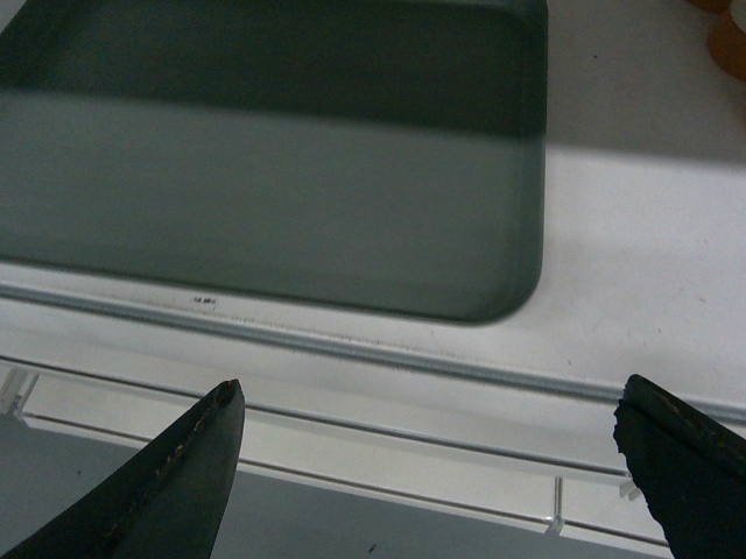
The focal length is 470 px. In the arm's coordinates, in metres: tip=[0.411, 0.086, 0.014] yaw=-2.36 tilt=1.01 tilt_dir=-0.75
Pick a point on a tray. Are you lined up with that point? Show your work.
Tray: at (269, 176)
Spot straight below the gripper: (419, 456)
Error right in the picture ≈ -0.080 m
Error up in the picture ≈ 0.145 m
Picture right, in the arm's axes = (cos(yaw), sin(yaw)) = (cos(-2.36), sin(-2.36)) = (-0.710, -0.704)
Picture up, in the arm's axes = (-sin(yaw), cos(yaw)) = (0.704, -0.710)
Move = error right × picture right + error up × picture up = -0.080 × (-0.710, -0.704) + 0.145 × (0.704, -0.710) = (0.159, -0.047) m
Goal = tip + move = (0.411, 0.086) + (0.159, -0.047) = (0.570, 0.039) m
Distance to move = √(0.159² + (-0.047)²) = 0.166 m
Lined up (within 0.02 m)? 0.166 ≥ 0.02, so no
